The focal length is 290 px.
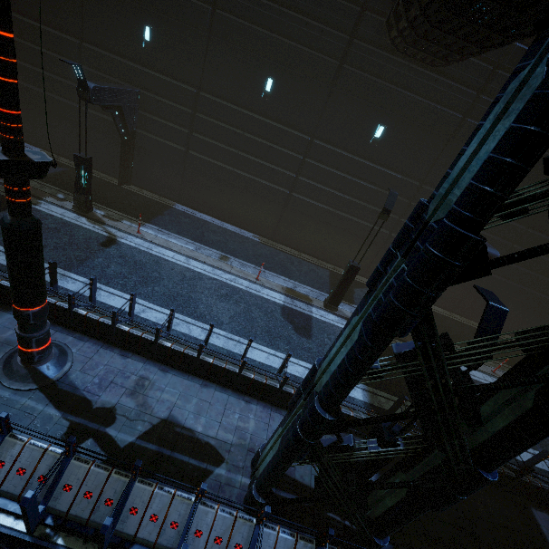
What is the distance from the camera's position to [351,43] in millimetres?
12774

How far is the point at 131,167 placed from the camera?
52.8 feet

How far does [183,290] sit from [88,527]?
23.4 ft

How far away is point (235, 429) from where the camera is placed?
731cm

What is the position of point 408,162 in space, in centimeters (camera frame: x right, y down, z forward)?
(661, -553, 1454)

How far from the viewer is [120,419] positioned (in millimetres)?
6545

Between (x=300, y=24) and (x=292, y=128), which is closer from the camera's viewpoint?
(x=300, y=24)

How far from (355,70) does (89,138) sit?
14332 millimetres

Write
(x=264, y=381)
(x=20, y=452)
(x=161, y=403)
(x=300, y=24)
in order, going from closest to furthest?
1. (x=20, y=452)
2. (x=161, y=403)
3. (x=264, y=381)
4. (x=300, y=24)

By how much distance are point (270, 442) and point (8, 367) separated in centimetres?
612

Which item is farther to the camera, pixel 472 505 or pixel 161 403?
pixel 472 505

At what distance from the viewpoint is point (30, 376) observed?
6.45 m

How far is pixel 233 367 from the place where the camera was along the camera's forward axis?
7.95m

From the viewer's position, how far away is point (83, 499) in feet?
16.1

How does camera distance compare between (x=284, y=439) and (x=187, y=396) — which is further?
(x=187, y=396)

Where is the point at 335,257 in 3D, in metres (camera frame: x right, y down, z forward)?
(3.66, -0.99, 17.52)

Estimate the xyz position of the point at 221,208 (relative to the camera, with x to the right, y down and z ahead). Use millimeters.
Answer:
(-3127, -3841, 17002)

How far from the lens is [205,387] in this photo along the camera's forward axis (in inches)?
314

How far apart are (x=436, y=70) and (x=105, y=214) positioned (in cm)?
1592

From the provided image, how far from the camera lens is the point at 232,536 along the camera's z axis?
514 centimetres

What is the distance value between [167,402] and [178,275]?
546 cm

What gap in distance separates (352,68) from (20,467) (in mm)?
16700

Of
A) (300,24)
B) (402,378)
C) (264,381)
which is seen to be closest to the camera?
(264,381)
